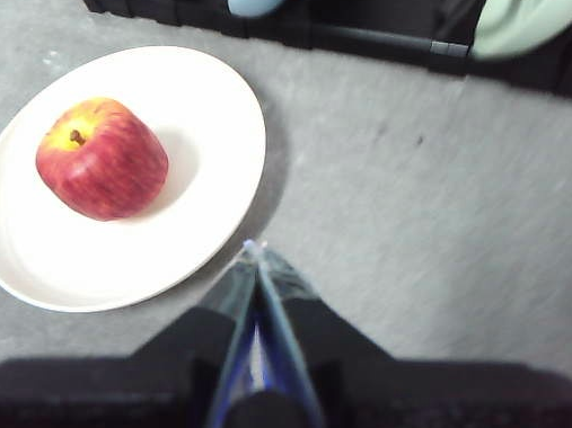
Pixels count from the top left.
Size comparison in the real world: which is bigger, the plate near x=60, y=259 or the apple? The plate
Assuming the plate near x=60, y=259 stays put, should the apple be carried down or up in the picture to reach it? Down
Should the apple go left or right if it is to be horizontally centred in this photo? Right
